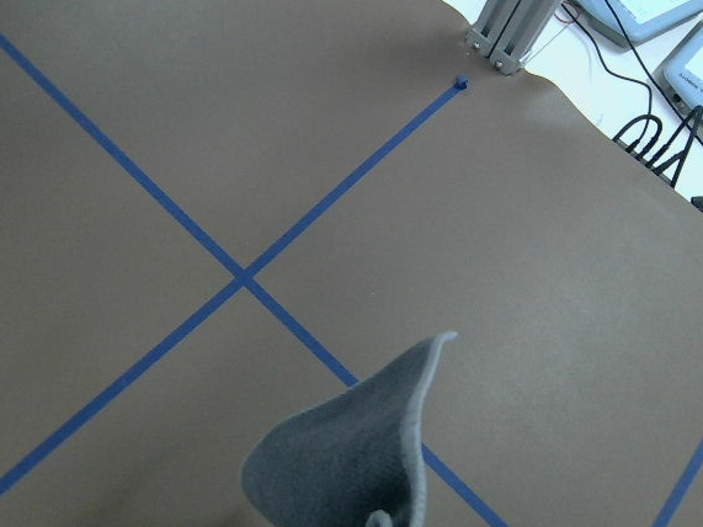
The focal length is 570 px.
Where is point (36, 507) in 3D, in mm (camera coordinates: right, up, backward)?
(-225, -174, -400)

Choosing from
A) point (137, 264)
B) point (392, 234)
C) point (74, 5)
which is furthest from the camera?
point (74, 5)

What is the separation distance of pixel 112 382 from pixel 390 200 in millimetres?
295

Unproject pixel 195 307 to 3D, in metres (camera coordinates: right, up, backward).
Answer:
(-0.132, -0.037, -0.477)

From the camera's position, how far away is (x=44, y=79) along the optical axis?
537mm

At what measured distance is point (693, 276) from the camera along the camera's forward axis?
58.3 centimetres

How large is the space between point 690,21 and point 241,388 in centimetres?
86.9

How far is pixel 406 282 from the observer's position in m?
0.523

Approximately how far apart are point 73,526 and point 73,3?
496 millimetres

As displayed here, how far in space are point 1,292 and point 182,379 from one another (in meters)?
0.163

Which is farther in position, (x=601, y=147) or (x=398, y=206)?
(x=601, y=147)

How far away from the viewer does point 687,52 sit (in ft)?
2.710

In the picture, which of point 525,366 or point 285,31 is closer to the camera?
point 525,366

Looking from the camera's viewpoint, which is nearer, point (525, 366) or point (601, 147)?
point (525, 366)

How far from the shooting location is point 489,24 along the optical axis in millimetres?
610

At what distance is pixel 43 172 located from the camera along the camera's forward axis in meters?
0.499

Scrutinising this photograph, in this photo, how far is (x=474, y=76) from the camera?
0.634 m

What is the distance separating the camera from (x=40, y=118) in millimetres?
520

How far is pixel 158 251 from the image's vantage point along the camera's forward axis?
19.30 inches

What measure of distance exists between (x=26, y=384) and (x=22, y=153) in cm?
21.0

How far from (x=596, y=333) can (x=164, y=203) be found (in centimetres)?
41.6

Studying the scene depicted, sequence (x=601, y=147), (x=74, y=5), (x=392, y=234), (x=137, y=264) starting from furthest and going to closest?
(x=601, y=147) → (x=74, y=5) → (x=392, y=234) → (x=137, y=264)

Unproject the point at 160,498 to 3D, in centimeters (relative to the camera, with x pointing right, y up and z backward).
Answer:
(-14.1, -17.3, -41.7)
